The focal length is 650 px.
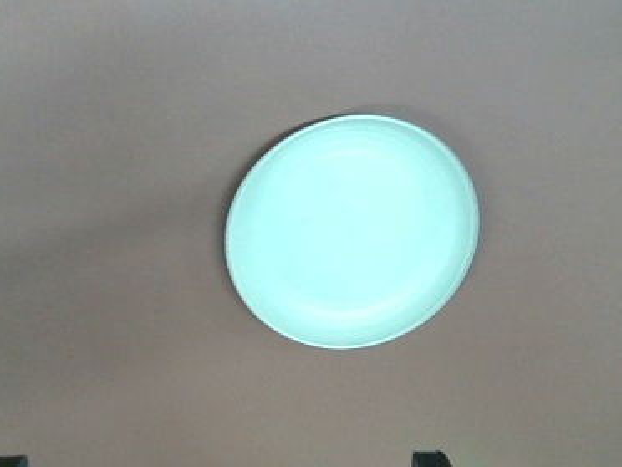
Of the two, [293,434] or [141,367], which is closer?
[141,367]

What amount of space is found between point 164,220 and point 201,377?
172 mm

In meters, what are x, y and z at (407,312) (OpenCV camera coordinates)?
(0.091, 0.076, 0.633)

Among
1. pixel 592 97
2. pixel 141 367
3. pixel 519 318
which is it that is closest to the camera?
pixel 592 97

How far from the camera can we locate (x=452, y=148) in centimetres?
58.7

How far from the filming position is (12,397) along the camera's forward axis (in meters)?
0.621

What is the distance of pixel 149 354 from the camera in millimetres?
624

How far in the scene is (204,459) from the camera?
68.3 cm

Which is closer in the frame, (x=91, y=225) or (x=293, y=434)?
(x=91, y=225)

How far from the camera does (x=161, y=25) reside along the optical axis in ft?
1.670

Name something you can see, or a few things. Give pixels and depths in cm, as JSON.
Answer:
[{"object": "green plate", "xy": [353, 233], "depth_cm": 60.1}]

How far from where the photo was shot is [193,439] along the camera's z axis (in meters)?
0.670

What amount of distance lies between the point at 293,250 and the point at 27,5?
0.302 meters

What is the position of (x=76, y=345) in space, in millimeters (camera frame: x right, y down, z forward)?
(-227, 108, 609)

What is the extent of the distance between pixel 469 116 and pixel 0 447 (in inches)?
22.11

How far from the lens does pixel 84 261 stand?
0.577 metres

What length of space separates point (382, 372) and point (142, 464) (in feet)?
0.886

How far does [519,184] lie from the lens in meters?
0.611
